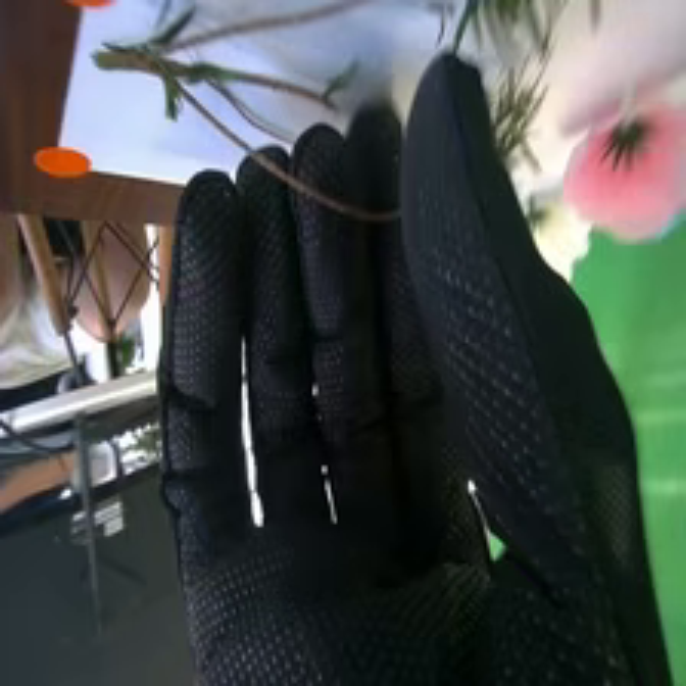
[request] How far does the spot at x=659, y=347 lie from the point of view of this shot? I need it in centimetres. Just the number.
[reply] 99.7
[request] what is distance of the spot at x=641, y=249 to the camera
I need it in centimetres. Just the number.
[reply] 101.6
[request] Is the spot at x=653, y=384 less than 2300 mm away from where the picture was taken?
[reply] yep
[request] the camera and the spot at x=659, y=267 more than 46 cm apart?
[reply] yep
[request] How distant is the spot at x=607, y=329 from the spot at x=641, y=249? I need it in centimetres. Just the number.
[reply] 15.4
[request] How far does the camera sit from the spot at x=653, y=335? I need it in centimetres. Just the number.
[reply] 100.5
